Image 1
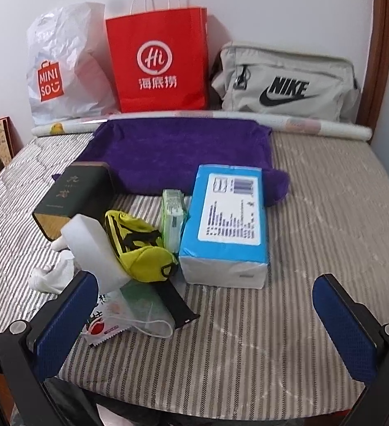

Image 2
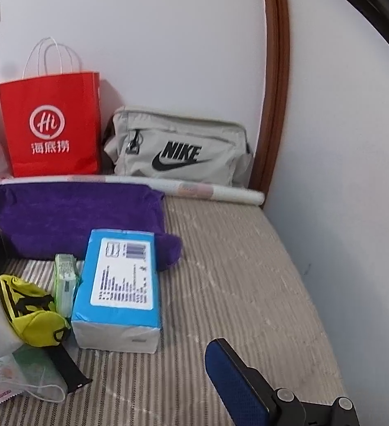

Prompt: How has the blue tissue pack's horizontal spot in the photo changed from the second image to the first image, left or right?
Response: Right.

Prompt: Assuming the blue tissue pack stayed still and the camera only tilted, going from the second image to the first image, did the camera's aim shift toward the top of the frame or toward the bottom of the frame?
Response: Toward the bottom of the frame.

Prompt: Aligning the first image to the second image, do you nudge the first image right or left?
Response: Left.

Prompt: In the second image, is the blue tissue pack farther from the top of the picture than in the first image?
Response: Yes.

